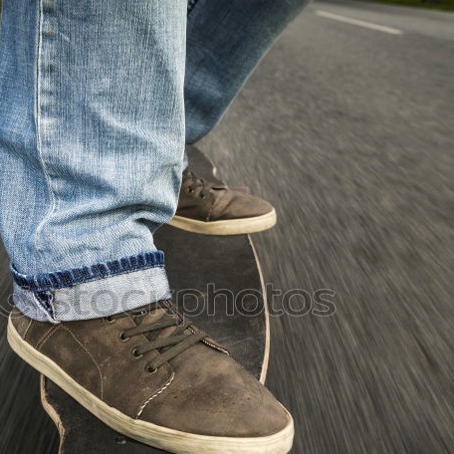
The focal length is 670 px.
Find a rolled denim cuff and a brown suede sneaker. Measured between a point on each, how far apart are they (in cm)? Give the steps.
Rolled denim cuff: at (93, 288), depth ~ 60.6 cm
Brown suede sneaker: at (158, 383), depth ~ 56.0 cm
Gap across the image ~ 10.1 cm
Depth gap = 60.6 - 56.0 = 4.6 cm
Straight-line distance = sqrt(gap across the image**2 + depth gap**2) = sqrt(10.1**2 + 4.6**2) = 11.1 cm
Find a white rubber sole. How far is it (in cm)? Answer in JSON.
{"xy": [154, 431], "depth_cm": 53.6}
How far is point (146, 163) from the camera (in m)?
0.612
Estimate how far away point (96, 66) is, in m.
0.561
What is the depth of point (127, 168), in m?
0.605
